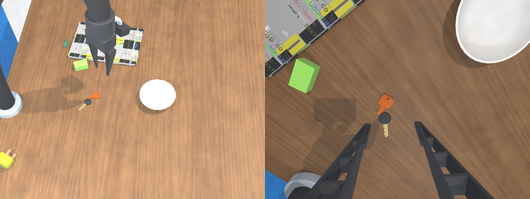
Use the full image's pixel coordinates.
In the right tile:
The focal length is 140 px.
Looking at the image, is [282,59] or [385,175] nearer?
[282,59]

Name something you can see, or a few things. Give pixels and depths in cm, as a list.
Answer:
- key (385, 122): 25.9 cm
- block (304, 75): 20.9 cm
- bowl (493, 28): 20.1 cm

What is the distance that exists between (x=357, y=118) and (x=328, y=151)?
0.10 meters

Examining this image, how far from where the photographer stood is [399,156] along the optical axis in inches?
11.62

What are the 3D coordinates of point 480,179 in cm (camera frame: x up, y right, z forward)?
(-18.0, 18.7, 32.6)

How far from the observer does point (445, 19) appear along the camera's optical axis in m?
0.20

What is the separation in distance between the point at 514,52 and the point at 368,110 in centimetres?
23.4

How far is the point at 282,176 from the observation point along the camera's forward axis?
12.34 inches

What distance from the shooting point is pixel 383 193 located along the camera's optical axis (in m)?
0.34

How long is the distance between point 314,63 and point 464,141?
0.30 m

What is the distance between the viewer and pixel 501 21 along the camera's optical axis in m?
0.20

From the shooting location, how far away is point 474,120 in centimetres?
26.5

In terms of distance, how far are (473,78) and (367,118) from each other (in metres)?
0.19

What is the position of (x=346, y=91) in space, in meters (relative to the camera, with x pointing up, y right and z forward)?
(0.013, -0.085, 0.238)

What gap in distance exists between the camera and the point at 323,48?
0.21 meters

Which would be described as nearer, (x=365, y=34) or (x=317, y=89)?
(x=365, y=34)

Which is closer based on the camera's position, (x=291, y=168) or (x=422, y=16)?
(x=422, y=16)

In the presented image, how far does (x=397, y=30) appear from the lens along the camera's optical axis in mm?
204
